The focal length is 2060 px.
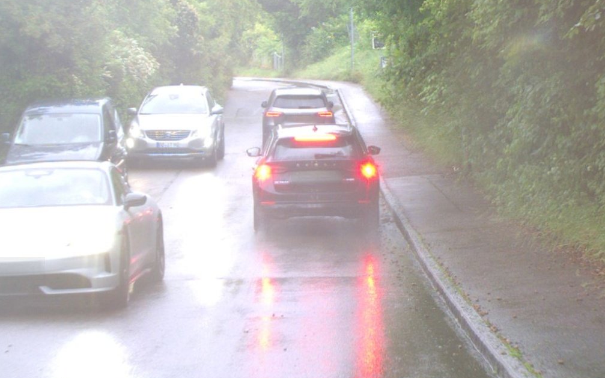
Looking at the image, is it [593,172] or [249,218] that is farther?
[249,218]

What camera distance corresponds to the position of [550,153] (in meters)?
26.2

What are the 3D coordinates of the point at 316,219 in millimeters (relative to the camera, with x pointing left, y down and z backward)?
(-192, 397, -27545)

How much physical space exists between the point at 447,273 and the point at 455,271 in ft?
1.23

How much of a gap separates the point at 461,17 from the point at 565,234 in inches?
122

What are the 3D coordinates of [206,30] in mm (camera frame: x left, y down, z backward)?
(2722, -4461, -58439)

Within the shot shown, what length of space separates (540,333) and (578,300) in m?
2.41

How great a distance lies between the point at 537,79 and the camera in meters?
26.3

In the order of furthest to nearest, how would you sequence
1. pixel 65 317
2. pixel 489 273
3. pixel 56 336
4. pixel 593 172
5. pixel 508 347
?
pixel 593 172
pixel 489 273
pixel 65 317
pixel 56 336
pixel 508 347

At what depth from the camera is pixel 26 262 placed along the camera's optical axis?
61.6 ft

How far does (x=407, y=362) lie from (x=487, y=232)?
37.4 feet

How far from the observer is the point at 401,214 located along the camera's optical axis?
28274 millimetres

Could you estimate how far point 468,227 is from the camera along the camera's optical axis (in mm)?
26976

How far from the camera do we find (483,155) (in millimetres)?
36775

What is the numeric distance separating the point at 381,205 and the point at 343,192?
0.56 metres

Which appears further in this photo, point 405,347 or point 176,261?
point 176,261

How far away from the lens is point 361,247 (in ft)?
86.2

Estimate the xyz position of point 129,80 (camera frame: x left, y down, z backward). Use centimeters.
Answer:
(387, -240, -4611)

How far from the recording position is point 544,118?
25.2 metres

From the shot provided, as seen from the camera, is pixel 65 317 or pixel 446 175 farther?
pixel 446 175

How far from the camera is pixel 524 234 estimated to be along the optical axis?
25.6 meters

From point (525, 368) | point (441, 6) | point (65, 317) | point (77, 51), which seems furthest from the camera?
point (77, 51)

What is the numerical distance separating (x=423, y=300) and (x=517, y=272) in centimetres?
160
